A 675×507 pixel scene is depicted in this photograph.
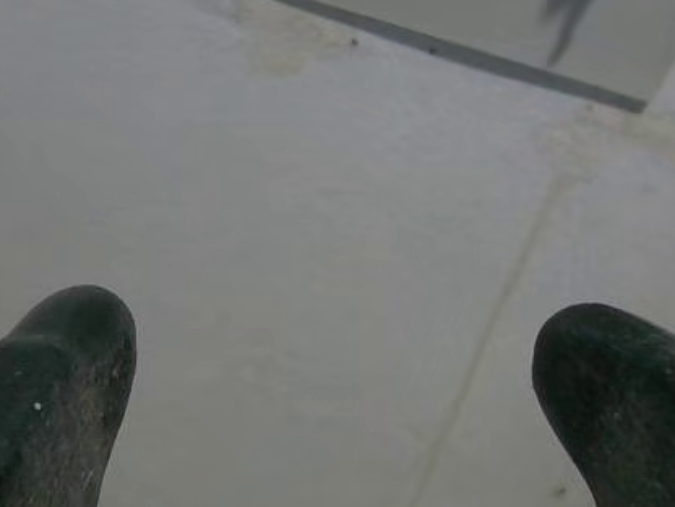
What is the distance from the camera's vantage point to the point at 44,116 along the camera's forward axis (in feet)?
1.58

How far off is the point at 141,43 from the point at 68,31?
5.2cm

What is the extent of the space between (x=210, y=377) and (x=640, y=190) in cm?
37.8

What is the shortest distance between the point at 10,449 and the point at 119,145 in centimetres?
46.0

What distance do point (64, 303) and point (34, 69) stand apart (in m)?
0.44

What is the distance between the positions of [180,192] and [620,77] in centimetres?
31.9

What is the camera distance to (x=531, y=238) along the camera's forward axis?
0.52 metres

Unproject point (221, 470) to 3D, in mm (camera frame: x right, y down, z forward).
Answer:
(-113, 212, 639)

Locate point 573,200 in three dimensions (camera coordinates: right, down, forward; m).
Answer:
(0.172, -0.038, 0.500)

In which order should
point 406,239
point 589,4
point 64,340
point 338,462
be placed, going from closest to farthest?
1. point 64,340
2. point 589,4
3. point 406,239
4. point 338,462

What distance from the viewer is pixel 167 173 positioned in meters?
0.50

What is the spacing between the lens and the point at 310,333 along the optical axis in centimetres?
56.2

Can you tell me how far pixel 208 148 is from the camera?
0.49 m

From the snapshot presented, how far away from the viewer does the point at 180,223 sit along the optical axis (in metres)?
0.52

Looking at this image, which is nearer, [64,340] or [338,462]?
[64,340]

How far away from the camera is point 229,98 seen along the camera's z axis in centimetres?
47.0

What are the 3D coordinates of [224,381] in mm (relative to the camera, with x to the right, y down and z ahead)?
(-101, 114, 588)

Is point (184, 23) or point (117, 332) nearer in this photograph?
point (117, 332)

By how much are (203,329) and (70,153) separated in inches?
7.08

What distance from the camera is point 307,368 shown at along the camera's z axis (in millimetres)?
578

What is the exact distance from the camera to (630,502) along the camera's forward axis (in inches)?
3.26

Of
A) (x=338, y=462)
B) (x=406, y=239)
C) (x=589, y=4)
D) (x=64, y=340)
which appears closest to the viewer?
(x=64, y=340)

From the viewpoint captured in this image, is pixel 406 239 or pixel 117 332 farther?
pixel 406 239
